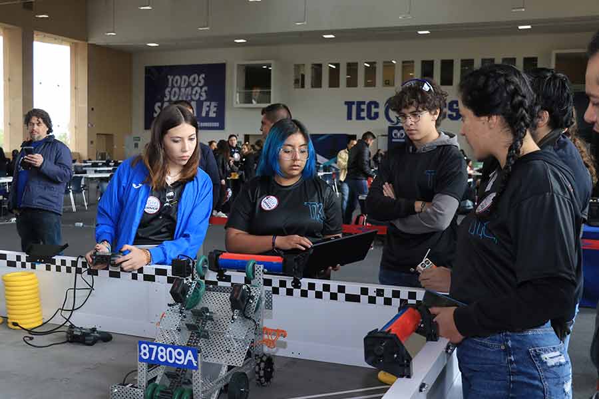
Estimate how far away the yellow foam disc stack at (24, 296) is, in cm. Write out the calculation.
Opposite edges: (19, 271), (26, 329)
Real size ≈ 32.1 cm
Apparent size = √((26 - 19)² + (329 - 271)²) = 58 px
Focal length ≈ 590 px
Depth = focal length · real size / apparent size = 590 · 32.1 / 58 = 326.5 cm
